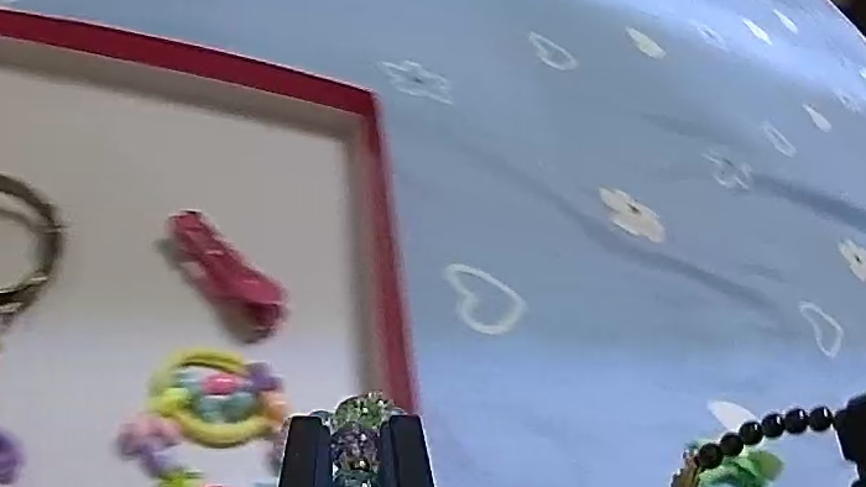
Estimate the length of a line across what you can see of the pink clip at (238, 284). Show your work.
True size: about 5.8 cm
Edge pixels: (168, 222), (280, 322)
Size in the image = sqrt((280 - 168)^2 + (322 - 222)^2) = 150 px
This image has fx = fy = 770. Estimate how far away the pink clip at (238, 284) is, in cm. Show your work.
Depth = focal length * true size / size in the image = 770 * 5.8 / 150 = 29.8 cm
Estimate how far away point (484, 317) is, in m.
0.326
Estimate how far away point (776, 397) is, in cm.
35.7
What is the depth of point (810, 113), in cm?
66.7
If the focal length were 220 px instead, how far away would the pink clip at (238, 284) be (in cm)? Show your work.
Depth = focal length * true size / size in the image = 220 * 5.8 / 150 = 8.5 cm
